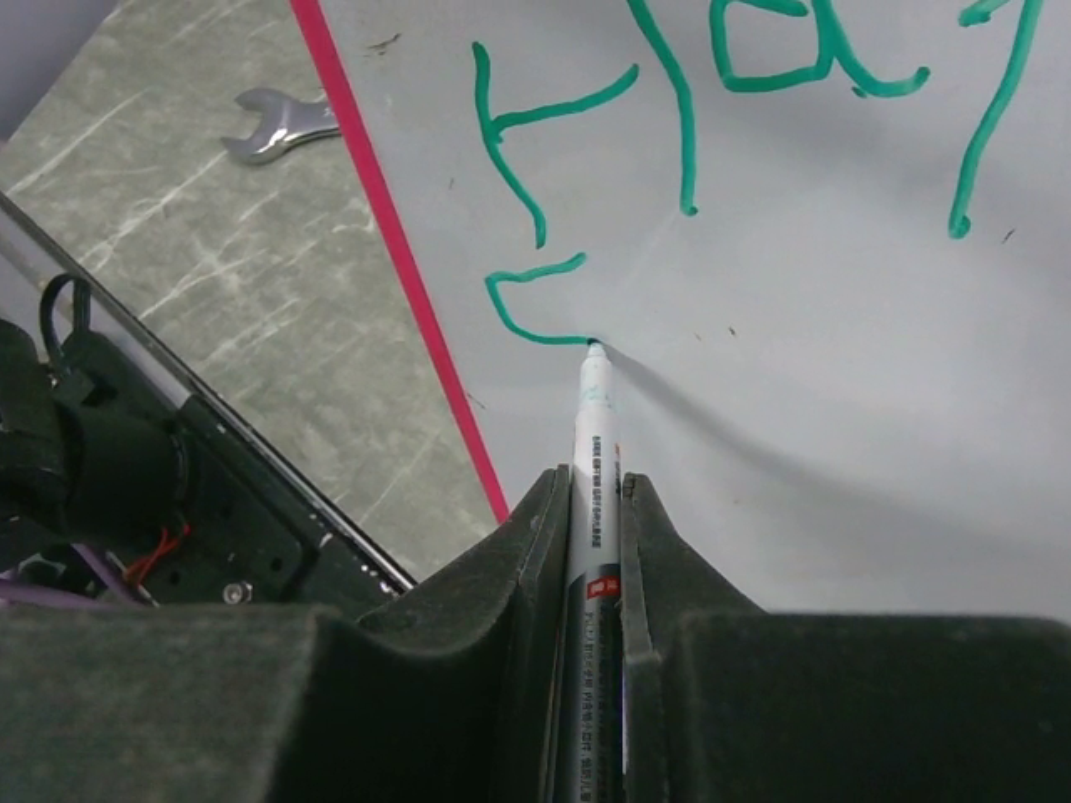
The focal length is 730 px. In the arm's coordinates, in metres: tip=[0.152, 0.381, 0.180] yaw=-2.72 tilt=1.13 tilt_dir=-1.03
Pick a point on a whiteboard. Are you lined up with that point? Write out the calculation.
Whiteboard: at (984, 419)
Where the gripper would land, going straight down: (597, 489)
Offset right in the image ≈ 0.086 m
Offset up in the image ≈ 0.021 m
Image right, in the arm's axes = (cos(yaw), sin(yaw)) = (cos(-2.72), sin(-2.72)) = (-0.912, -0.409)
Image up, in the arm's axes = (-sin(yaw), cos(yaw)) = (0.409, -0.912)
Move = offset right × image right + offset up × image up = 0.086 × (-0.912, -0.409) + 0.021 × (0.409, -0.912) = (-0.070, -0.054) m
New position = tip + move = (0.152, 0.381) + (-0.070, -0.054) = (0.082, 0.327) m
Distance to move = √((-0.070)² + (-0.054)²) = 0.088 m
Lined up (within 0.02 m)? 0.088 ≥ 0.02, so no
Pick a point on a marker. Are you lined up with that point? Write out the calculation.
Marker: at (589, 686)
Where the gripper would land, going straight down: (597, 489)
Offset right in the image ≈ 0.013 m
Offset up in the image ≈ -0.032 m
Image right, in the arm's axes = (cos(yaw), sin(yaw)) = (cos(-2.72), sin(-2.72)) = (-0.912, -0.409)
Image up, in the arm's axes = (-sin(yaw), cos(yaw)) = (0.409, -0.912)
Move = offset right × image right + offset up × image up = 0.013 × (-0.912, -0.409) + (-0.032) × (0.409, -0.912) = (-0.025, 0.024) m
New position = tip + move = (0.152, 0.381) + (-0.025, 0.024) = (0.127, 0.405) m
Distance to move = √((-0.025)² + 0.024²) = 0.035 m
Lined up (within 0.02 m)? 0.035 ≥ 0.02, so no
